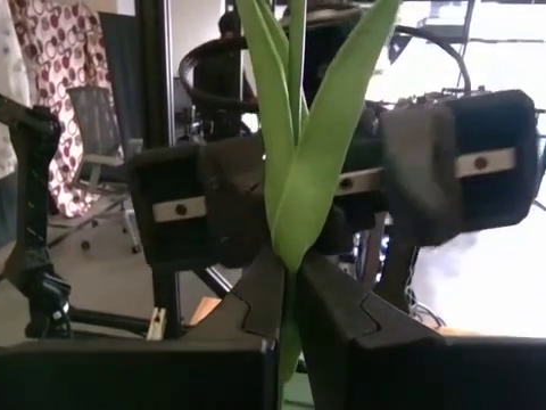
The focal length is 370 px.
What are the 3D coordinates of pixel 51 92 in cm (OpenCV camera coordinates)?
(-172.6, -87.4, 279.1)

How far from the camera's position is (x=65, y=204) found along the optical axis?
3061 mm

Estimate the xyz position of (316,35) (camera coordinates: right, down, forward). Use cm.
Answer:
(2.0, -7.8, 16.9)

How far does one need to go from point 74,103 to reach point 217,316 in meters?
3.173

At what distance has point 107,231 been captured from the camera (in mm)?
2946

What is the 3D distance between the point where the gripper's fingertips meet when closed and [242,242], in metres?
0.056

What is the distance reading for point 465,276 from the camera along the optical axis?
8.755ft

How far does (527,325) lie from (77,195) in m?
3.385

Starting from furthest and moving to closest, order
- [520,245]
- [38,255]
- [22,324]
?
[520,245], [22,324], [38,255]

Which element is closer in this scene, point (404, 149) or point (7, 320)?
point (404, 149)

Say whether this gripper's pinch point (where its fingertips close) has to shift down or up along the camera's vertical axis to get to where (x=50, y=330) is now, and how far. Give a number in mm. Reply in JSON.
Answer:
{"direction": "down", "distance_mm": 213}

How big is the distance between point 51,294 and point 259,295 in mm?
705

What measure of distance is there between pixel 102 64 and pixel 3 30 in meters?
1.116

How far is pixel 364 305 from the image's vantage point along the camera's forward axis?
0.069m

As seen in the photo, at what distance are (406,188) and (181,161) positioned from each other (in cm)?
10.0

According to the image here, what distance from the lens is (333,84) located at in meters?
0.090

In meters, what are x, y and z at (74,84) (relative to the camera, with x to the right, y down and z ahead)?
(-1.682, -1.017, 3.040)

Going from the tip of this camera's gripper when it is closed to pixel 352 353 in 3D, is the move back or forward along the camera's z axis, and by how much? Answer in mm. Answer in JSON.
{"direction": "back", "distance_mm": 49}

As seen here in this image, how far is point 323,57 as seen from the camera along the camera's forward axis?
175 millimetres

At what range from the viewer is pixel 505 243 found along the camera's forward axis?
320.7cm

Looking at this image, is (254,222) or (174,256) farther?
(174,256)

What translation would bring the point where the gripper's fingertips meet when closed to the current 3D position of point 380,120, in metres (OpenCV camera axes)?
(0.038, -0.053, 0.045)

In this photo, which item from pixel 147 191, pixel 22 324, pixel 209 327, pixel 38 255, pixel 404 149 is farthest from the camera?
pixel 22 324

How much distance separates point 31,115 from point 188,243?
1.966 ft

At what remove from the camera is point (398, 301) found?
55.5 centimetres

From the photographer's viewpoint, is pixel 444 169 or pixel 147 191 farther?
pixel 147 191

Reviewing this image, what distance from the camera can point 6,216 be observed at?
252.1cm
